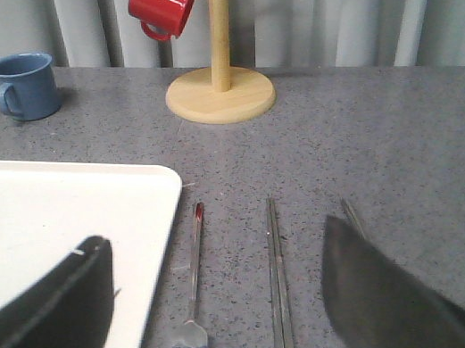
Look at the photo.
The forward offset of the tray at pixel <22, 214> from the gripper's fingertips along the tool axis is 26.9 centimetres.
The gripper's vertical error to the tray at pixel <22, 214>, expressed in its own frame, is 13.8 centimetres down.
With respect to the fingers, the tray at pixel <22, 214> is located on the left.
